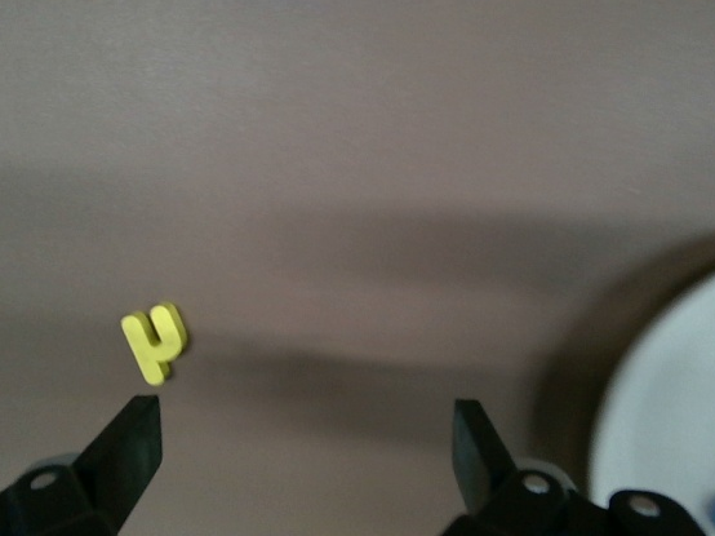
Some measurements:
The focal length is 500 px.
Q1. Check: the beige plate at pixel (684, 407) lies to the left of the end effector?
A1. no

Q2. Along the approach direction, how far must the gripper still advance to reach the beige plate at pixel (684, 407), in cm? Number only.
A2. 5

